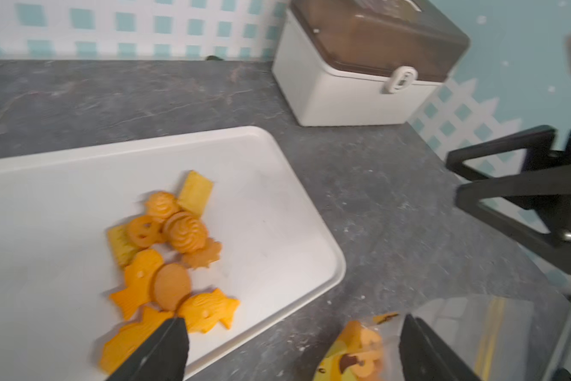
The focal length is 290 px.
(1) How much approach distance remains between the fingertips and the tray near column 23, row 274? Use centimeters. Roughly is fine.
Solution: 13 centimeters
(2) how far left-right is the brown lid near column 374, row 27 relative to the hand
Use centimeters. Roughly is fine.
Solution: Right 12 centimeters
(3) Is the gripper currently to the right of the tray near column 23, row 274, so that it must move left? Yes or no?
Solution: Yes
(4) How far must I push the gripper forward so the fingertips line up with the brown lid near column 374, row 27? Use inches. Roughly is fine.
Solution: 16 inches
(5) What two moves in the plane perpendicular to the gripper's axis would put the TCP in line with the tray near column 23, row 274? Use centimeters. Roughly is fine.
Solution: Left 25 centimeters; down 11 centimeters
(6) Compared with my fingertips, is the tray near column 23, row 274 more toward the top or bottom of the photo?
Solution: Top
